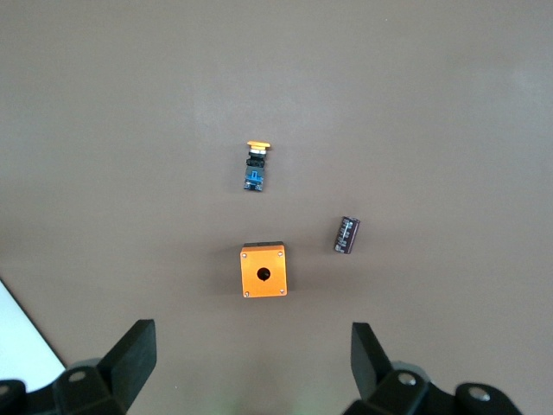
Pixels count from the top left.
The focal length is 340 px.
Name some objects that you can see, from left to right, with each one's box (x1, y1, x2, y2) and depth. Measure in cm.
- orange square box: [240, 241, 287, 297], 54.6 cm
- black cylindrical capacitor: [334, 216, 360, 254], 57.9 cm

